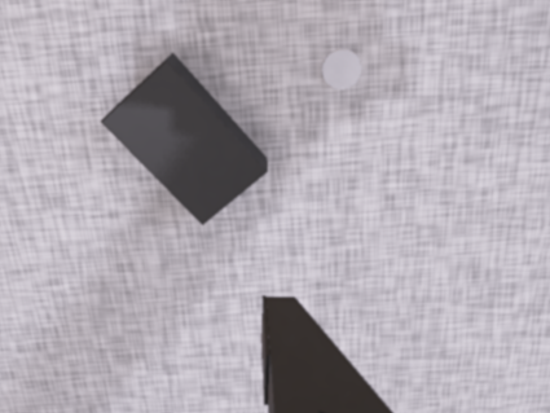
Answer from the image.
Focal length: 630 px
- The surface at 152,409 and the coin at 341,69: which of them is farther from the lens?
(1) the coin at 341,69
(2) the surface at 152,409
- (2) the surface at 152,409
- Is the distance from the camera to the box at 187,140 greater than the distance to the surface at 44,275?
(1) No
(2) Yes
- (1) No
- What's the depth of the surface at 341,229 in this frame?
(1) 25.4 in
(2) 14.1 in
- (2) 14.1 in
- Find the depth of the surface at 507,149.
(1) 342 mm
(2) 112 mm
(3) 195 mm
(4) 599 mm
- (1) 342 mm
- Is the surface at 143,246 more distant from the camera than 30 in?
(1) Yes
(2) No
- (2) No
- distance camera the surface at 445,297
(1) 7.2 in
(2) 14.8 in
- (2) 14.8 in
